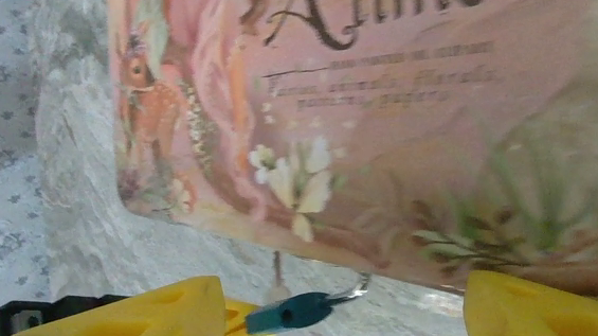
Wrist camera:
The left/right displacement of the padlock @ column 292, row 313 relative to the tool tip is 1.8 centimetres left.
In the pointing direction, the distance still to close between the jaws and the padlock @ column 292, row 313 is 3.4 centimetres.
On the wrist cam picture, the padlock @ column 292, row 313 is away from where the fingers aim, vertically, by 4.6 centimetres down.
